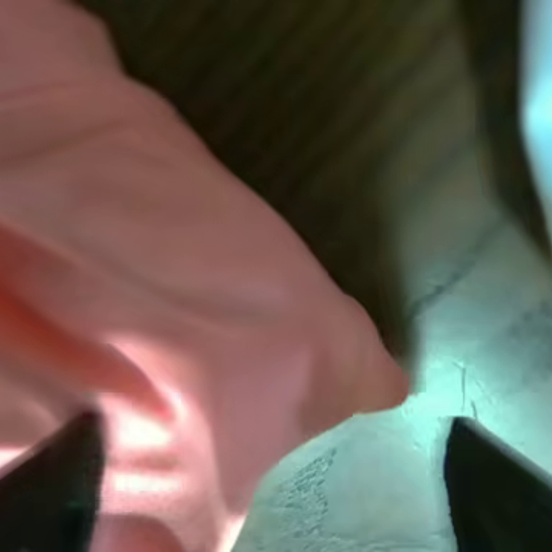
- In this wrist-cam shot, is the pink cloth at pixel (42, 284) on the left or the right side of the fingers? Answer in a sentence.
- Horizontally, the pink cloth is offset from the gripper to the left.
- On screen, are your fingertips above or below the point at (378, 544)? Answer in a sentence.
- In the 2D image, the fingertips are above the point at (378, 544).
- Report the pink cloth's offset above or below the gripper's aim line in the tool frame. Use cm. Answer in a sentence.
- In the wrist view, the vertical jog that puts the tool tip in line with the pink cloth is 3 cm up.
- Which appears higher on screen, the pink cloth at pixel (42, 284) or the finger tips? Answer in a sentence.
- In the photo, the pink cloth at pixel (42, 284) appears higher than the finger tips.
